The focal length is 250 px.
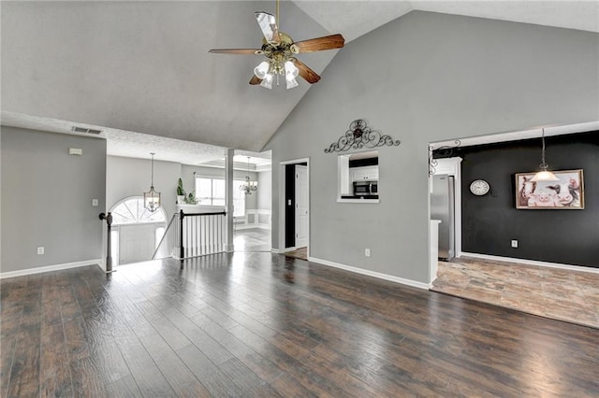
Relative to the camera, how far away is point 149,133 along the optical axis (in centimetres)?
459

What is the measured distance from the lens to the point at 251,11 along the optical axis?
144 inches

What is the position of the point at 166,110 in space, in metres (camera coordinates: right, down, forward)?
(-2.30, -1.52, 4.33)

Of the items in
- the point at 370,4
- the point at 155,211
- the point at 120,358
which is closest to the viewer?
the point at 120,358

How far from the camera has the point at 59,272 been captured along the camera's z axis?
4.49 metres

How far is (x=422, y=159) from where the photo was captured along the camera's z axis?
3803 mm

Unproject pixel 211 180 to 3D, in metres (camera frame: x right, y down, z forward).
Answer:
(-3.70, -0.77, 10.62)

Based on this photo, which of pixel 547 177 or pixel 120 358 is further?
pixel 547 177

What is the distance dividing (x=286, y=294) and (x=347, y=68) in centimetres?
414

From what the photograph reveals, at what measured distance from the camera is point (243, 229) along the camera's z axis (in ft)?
35.7

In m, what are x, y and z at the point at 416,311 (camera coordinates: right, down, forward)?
(1.39, 1.35, 3.00)

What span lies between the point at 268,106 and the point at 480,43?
3597mm

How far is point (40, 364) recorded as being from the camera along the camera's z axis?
202 cm

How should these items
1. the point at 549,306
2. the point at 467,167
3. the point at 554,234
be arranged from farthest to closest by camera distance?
the point at 467,167 → the point at 554,234 → the point at 549,306

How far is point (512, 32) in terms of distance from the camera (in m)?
3.08

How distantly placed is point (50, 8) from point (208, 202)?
814cm

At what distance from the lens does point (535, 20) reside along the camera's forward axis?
281cm

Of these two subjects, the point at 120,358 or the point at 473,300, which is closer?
the point at 120,358

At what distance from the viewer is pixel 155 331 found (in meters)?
2.53

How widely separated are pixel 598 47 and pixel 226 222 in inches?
252

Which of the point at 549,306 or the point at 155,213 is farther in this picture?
the point at 155,213

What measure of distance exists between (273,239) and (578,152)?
6304 millimetres

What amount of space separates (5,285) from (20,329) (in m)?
2.06
